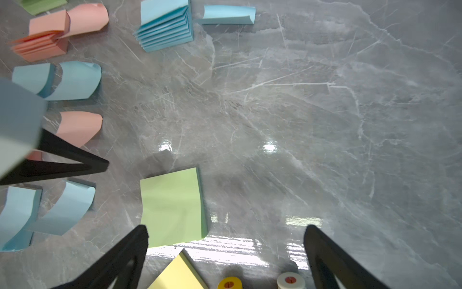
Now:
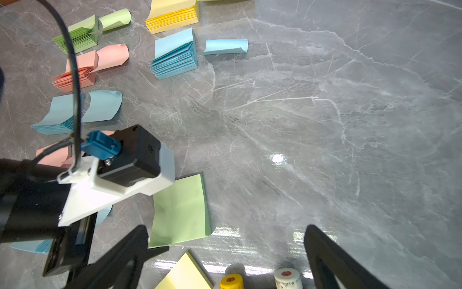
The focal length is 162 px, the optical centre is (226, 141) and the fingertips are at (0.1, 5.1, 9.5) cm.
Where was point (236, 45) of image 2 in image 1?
[241, 14]
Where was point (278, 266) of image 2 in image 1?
[280, 270]
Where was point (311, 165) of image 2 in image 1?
[323, 161]
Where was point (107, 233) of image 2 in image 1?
[88, 229]
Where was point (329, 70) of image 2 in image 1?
[350, 52]
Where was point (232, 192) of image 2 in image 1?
[231, 188]
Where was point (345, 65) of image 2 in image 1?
[369, 46]
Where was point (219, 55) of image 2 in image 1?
[220, 25]
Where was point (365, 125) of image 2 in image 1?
[386, 119]
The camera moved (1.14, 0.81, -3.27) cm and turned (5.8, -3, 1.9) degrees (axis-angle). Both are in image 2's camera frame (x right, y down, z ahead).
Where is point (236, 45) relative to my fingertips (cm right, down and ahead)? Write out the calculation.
Match in image 1: (241, 14)
Lens distortion: small
Without the rotation = (241, 14) rotated by (-5.8, 3, -1.9) degrees = (245, 38)
Shift in x = 245 - 236 = 9 px, too small to triangulate
Depth by eye ~ 26.8 cm
Right of the camera ~ 1.7 cm
Down from the camera ~ -14.7 cm
Offset = (right, down, depth) - fingertips = (1.7, -14.7, 26.8) - (0.1, 5.1, 9.5) = (1.6, -19.8, 17.3) cm
Would closing now pinch that exact spot? no
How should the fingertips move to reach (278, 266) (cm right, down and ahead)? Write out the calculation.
Match in image 1: (280, 270)
Lens distortion: small
Without the rotation = (280, 270) rotated by (-5.8, 3, -1.9) degrees = (300, 300)
Shift in y = 300 - 266 = 34 px
Pixels from centre = 300 - 141 = 159 px
Depth = (focal length * move down - pixels from centre * move ahead) / shift = (162 * 0.81 - 159 * (-3.27)) / 34 = (131.22 - (-519.93)) / 34 = 651.15 / 34 = 19.2 cm
Right of the camera ~ 6.2 cm
Down from the camera ~ 14.0 cm
Offset = (right, down, depth) - fingertips = (6.2, 14.0, 19.2) - (0.1, 5.1, 9.5) = (6.1, 8.9, 9.7) cm
Would closing now pinch that exact spot? no
